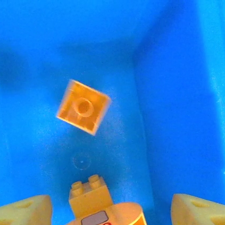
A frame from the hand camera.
The arm's lateral step to align the jaws with the orange square lego @ (82,106) is 2.3 cm to the left.
The arm's lateral step to align the jaws with the two-stud yellow lego @ (89,194) is 1.6 cm to the left.
Judging by the wrist camera, the tool tip reaches alignment with the orange square lego @ (82,106) by moving up.
Depth-wise, along the approach, the two-stud yellow lego @ (89,194) lies in front of the fingers by 5.6 cm.
